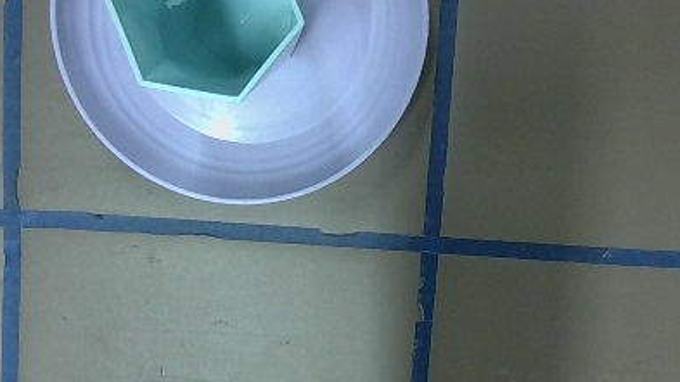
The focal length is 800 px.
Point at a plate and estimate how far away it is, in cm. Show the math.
Pixel: (329, 102)
Edges: (51, 12), (428, 12)
Size in the image = 428 − 51 = 377 px
Actual size ≈ 20.1 cm
Depth = focal length × actual size ÷ size in the image = 800 × 20.1 ÷ 377 = 42.7 cm
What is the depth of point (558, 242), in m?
0.47
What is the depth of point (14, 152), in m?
0.46
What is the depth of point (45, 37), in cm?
45.2
